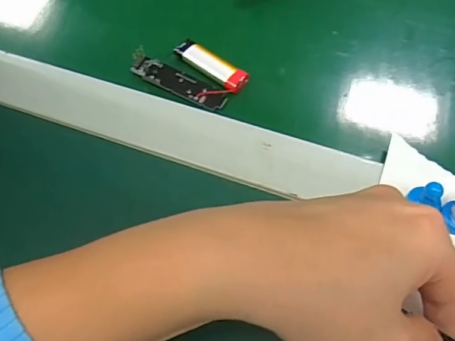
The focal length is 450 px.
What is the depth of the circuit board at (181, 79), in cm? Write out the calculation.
Edge pixels: (132, 56), (222, 107)
Real size ≈ 7.1 cm
Size in the image = √((222 - 132)² + (107 - 56)²) = 103 px
Depth = focal length × real size / size in the image = 450 × 7.1 / 103 = 31.0 cm
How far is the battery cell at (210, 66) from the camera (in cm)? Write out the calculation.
Edge pixels: (177, 45), (244, 86)
Real size ≈ 5.5 cm
Size in the image = √((244 - 177)² + (86 - 45)²) = 79 px
Depth = focal length × real size / size in the image = 450 × 5.5 / 79 = 31.3 cm
